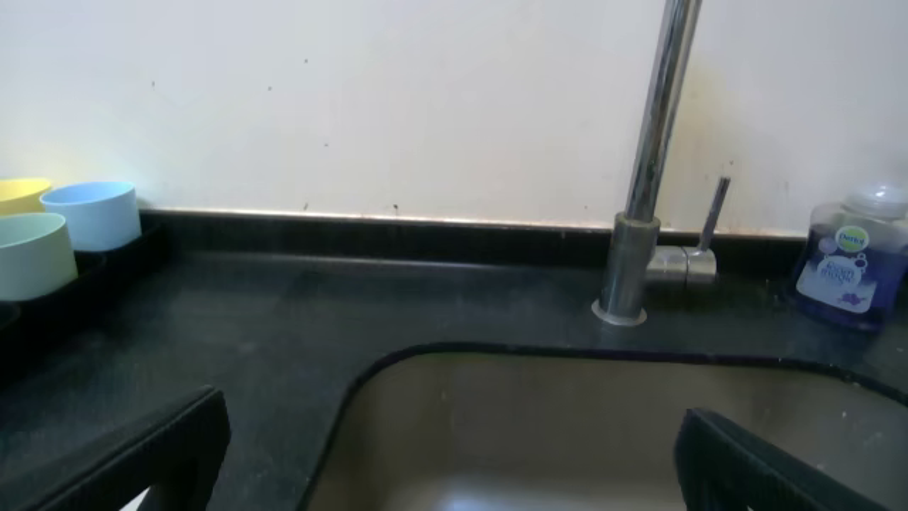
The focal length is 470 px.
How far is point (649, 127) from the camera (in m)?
0.36
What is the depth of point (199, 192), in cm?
52.7
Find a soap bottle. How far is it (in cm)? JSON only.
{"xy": [849, 263], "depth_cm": 40.4}
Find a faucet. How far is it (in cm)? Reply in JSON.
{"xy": [646, 185], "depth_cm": 37.9}
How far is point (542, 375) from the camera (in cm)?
39.0
